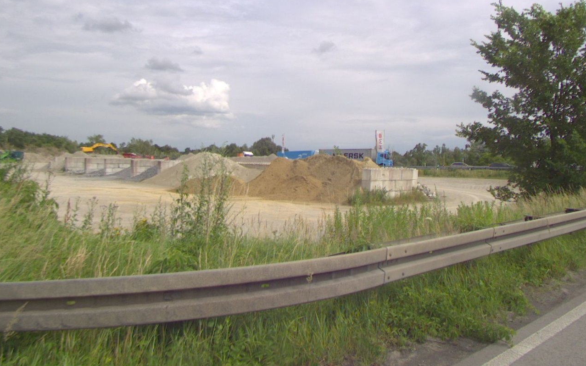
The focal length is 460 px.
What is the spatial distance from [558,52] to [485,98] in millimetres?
3194

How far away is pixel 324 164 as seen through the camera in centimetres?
3890

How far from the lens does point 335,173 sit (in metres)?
37.2

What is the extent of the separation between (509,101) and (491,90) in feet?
2.84

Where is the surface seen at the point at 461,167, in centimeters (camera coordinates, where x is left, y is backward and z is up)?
(-2939, -7979, 262)

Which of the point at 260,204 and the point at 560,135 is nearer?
the point at 560,135

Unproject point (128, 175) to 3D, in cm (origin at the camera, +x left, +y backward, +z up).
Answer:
(2185, -6020, 96)

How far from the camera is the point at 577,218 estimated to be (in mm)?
7478

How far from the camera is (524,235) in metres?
5.82

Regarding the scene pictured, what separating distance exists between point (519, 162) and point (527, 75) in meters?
4.04

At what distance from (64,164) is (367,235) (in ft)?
252

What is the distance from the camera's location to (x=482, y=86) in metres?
18.5

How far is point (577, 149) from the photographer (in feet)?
55.6

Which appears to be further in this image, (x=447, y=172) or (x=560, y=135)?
(x=447, y=172)

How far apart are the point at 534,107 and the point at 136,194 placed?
2842cm

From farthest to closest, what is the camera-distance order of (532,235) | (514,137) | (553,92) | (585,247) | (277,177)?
(277,177)
(514,137)
(553,92)
(585,247)
(532,235)

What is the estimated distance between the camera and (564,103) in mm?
16318

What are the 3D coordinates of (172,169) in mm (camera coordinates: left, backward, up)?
(13380, -50445, 1479)

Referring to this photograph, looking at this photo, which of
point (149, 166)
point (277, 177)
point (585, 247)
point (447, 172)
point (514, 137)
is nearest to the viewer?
point (585, 247)

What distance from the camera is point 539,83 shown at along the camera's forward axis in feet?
55.3

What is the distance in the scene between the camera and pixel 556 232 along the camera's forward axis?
660cm

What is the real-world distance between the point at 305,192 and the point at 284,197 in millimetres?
1771

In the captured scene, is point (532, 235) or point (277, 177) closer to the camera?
point (532, 235)
